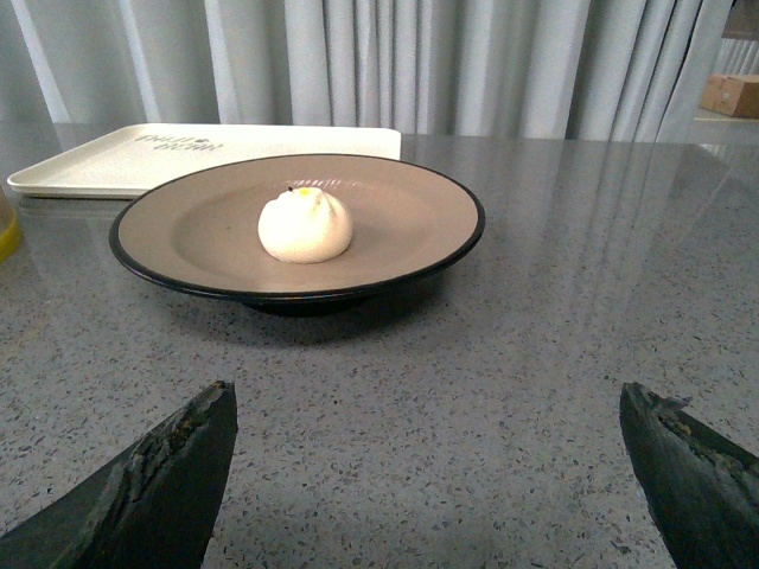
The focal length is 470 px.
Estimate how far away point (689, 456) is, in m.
0.079
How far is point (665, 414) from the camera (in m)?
0.086
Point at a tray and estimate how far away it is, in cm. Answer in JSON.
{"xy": [135, 159], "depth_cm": 55.7}
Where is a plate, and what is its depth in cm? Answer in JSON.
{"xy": [185, 236], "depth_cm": 30.3}
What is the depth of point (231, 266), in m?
0.303
